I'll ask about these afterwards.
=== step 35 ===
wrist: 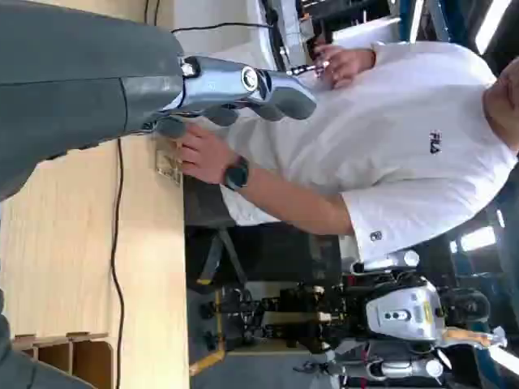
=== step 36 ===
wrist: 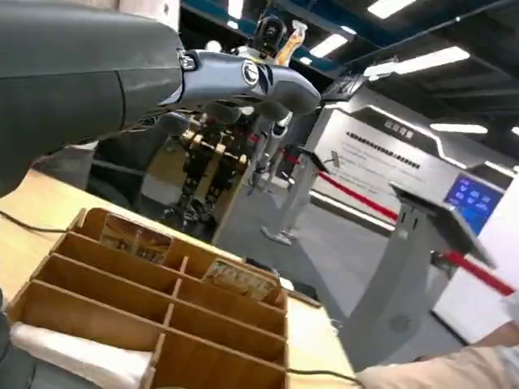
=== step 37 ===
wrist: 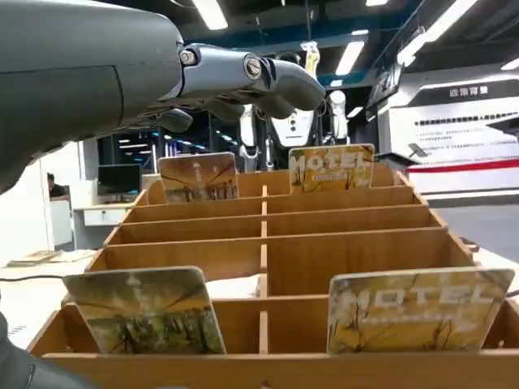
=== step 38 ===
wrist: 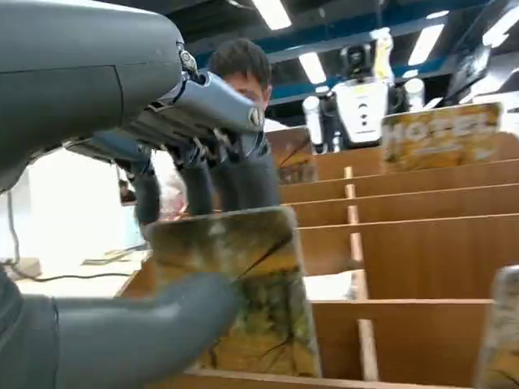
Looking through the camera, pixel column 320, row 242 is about 16.8 centimeters away.
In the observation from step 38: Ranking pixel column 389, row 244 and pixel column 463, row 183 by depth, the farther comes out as pixel column 463, row 183.
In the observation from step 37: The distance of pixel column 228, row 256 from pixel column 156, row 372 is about 8.1 centimeters.
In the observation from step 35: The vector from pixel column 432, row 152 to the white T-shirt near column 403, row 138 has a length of 5.8 centimeters.
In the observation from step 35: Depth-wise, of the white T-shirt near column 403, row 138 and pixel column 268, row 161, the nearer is the white T-shirt near column 403, row 138.
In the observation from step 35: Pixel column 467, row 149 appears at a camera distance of 68.9 centimeters.
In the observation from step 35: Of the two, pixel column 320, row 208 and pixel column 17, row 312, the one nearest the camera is pixel column 17, row 312.
